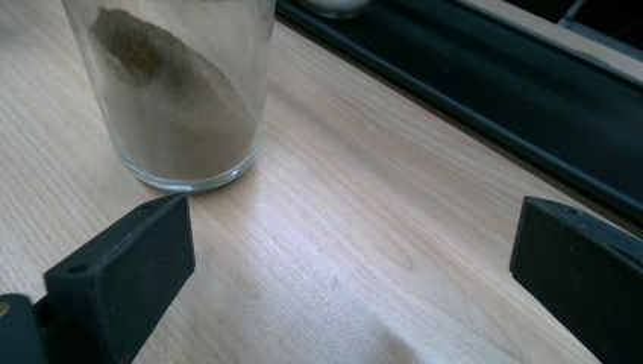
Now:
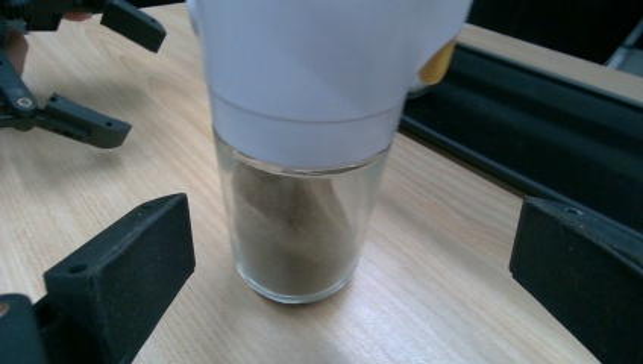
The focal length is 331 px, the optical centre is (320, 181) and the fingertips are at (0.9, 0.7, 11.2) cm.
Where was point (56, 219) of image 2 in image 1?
out of view
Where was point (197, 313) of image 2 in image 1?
[68, 201]
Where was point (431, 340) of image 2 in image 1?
[333, 238]
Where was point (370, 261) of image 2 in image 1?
[275, 161]
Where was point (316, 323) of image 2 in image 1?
[206, 215]
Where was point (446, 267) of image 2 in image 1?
[354, 171]
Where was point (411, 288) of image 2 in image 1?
[315, 187]
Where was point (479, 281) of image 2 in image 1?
[386, 185]
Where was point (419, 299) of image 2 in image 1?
[321, 197]
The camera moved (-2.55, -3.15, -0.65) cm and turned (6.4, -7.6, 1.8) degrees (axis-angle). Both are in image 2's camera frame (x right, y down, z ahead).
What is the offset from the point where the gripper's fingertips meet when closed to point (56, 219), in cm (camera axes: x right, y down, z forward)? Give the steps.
Same point in image 1: out of view, so can't triangulate
Depth by eye ≈ 16.9 cm
Right of the camera = (x − centre x) × depth / focal length = (56 − 320) × 16.9 / 331 = -13.5 cm
Down from the camera = (y − centre y) × depth / focal length = (219 − 181) × 16.9 / 331 = 1.9 cm
From the fingertips = (right, down, depth) − fingertips = (-13.5, 1.9, 16.9) − (0.9, 0.7, 11.2) = (-14.4, 1.2, 5.7) cm
Is that point where the fingertips would close? no
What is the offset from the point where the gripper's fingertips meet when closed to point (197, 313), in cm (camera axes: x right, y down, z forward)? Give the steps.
Same point in image 1: (68, 201)
Lens distortion: small
Without the rotation = (68, 201) rotated by (-6.4, 7.6, -1.8) degrees = (130, 242)
Disparity in y = 242 − 313 = -71 px
Pixels from centre = 242 − 181 = 61 px
Depth = (focal length × move down − pixels from centre × move ahead) / disparity = (331 × (-3.15) − 61 × (-0.65)) / (-71) = (-1042.65 − (-39.65)) / (-71) = -1003 / (-71) = 14.1 cm
Right of the camera = (x − centre x) × depth / focal length = (197 − 320) × 14.1 / 331 = -5.2 cm
Down from the camera = (y − centre y) × depth / focal length = (313 − 181) × 14.1 / 331 = 5.6 cm
From the fingertips = (right, down, depth) − fingertips = (-5.2, 5.6, 14.1) − (0.9, 0.7, 11.2) = (-6.1, 4.9, 2.9) cm
Is that point where the fingertips would close? no
